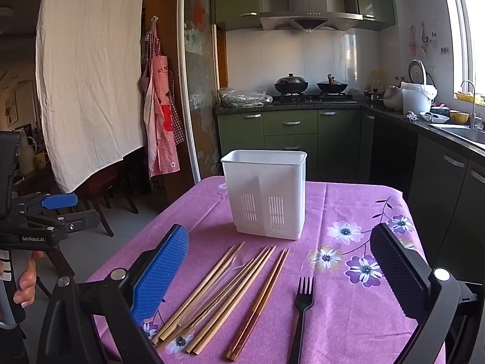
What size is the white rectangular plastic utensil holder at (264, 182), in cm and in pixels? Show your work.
Physical size ≈ 16.3 cm
Edges: (261, 235), (264, 150)
Size in the image = √((264 − 261)² + (235 − 150)²) = 85 px
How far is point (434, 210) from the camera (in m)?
0.861
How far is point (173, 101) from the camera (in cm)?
130.6
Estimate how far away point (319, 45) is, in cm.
211.5
